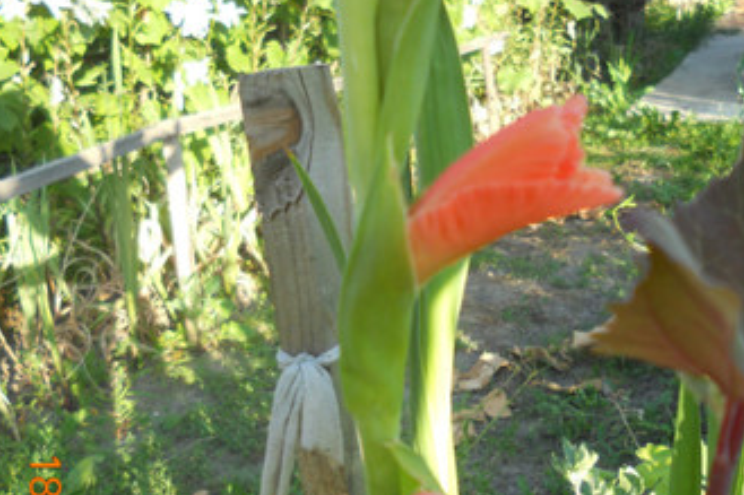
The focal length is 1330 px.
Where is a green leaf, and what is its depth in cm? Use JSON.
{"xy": [451, 283], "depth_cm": 83.4}
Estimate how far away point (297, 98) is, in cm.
99.8
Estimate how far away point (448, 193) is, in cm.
63.6
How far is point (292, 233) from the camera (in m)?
1.023
